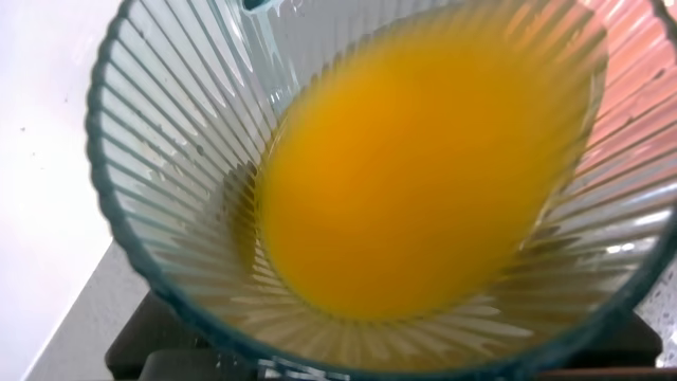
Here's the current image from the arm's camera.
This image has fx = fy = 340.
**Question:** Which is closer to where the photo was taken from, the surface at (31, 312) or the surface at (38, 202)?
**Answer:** surface at (38, 202)

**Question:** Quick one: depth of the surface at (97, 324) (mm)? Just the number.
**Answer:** 540

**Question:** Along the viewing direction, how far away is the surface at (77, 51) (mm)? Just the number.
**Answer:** 321

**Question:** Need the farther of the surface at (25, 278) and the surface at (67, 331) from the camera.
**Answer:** surface at (67, 331)

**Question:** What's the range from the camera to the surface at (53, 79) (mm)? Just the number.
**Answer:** 328

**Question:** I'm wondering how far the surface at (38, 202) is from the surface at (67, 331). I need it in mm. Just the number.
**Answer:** 322

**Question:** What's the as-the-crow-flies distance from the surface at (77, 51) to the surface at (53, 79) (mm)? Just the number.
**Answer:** 39

